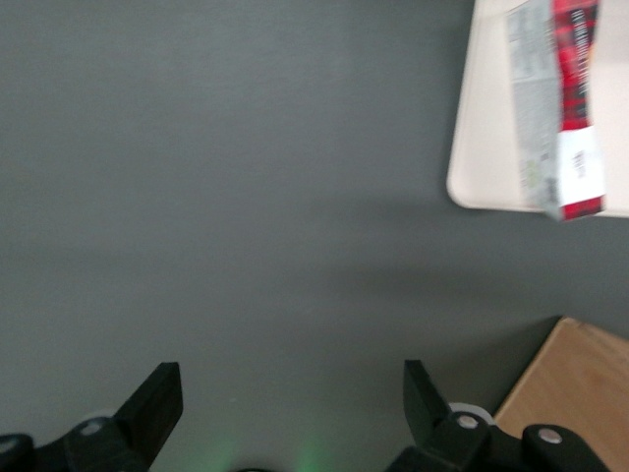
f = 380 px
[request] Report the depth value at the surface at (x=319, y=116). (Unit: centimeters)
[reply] About 46 centimetres
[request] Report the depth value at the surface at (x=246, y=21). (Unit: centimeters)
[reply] About 43 centimetres
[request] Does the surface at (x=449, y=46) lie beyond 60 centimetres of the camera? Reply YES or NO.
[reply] NO
